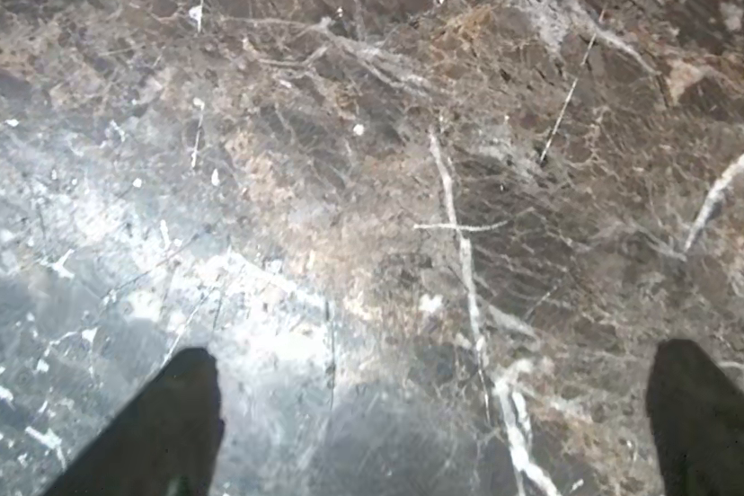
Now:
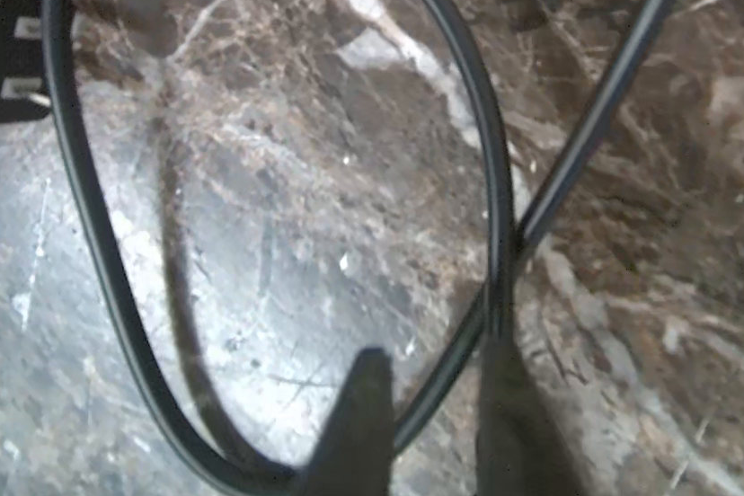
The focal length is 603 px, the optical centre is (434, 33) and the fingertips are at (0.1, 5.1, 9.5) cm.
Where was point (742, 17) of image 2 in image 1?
out of view
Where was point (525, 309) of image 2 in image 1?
out of view
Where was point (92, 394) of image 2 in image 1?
[249, 60]
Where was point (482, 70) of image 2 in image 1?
out of view
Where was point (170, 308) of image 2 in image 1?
out of view
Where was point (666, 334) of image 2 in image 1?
out of view
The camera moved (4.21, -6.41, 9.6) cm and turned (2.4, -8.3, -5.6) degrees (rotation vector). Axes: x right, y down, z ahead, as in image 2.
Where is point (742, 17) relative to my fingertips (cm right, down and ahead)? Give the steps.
Match in image 1: out of view, so can't triangulate
Depth by eye ≈ 12.3 cm
Right of the camera = (x - centre x) × depth / focal length = (742 - 434) × 12.3 / 603 = 6.3 cm
Down from the camera = (y - centre y) × depth / focal length = (17 - 33) × 12.3 / 603 = -0.3 cm
Offset = (right, down, depth) - fingertips = (6.3, -0.3, 12.3) - (0.1, 5.1, 9.5) = (6.2, -5.4, 2.8) cm
Is that point where the fingertips would close? no
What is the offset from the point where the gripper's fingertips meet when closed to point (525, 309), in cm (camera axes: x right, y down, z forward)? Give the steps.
Match in image 1: out of view, so can't triangulate
Depth by eye ≈ 12.7 cm
Right of the camera ≈ 1.9 cm
Down from the camera ≈ 5.4 cm
Offset = (right, down, depth) - fingertips = (1.9, 5.4, 12.7) - (0.1, 5.1, 9.5) = (1.8, 0.3, 3.2) cm
Is that point where the fingertips would close? no
